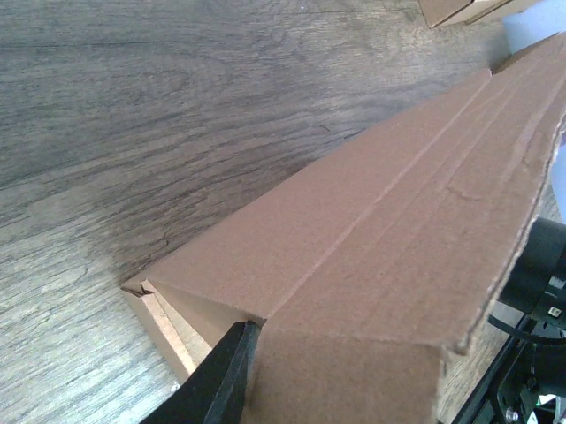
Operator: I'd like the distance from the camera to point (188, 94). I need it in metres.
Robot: 0.229 metres.
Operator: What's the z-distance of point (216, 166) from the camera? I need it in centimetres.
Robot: 23.4 centimetres.
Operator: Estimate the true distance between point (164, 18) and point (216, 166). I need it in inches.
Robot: 4.0 inches.
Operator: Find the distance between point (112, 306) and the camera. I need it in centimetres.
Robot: 18.8 centimetres.
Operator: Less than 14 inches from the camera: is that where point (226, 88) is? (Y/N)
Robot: Y.
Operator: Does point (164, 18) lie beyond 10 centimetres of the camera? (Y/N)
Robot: Y.
